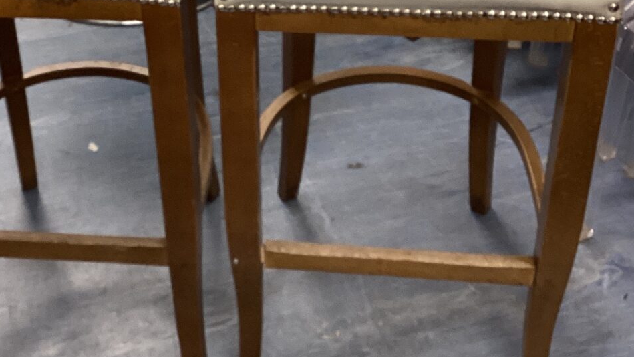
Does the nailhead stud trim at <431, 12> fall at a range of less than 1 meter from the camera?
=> No
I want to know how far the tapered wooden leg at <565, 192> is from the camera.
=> Approximately 1.80 meters
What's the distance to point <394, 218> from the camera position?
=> Approximately 2.33 meters
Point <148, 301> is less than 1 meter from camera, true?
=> No
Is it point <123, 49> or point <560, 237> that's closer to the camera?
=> Point <560, 237>
